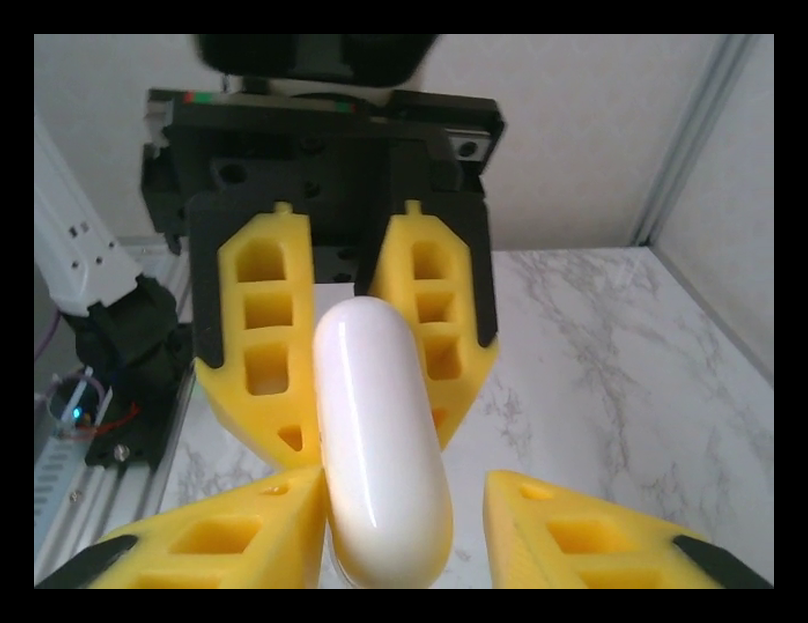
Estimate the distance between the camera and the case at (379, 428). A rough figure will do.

3in

